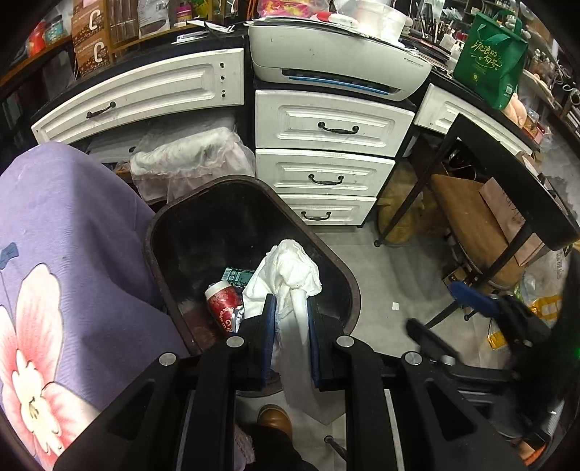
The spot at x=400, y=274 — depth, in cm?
About 88.9 centimeters.
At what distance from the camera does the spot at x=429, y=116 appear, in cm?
Looks like 47.9 centimeters.
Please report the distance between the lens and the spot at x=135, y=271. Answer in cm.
Estimated at 20.5 centimeters.
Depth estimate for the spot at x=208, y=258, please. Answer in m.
0.449 meters or so.
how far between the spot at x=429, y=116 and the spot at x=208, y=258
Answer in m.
Around 0.705 meters.
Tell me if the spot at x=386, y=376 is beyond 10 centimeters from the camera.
No
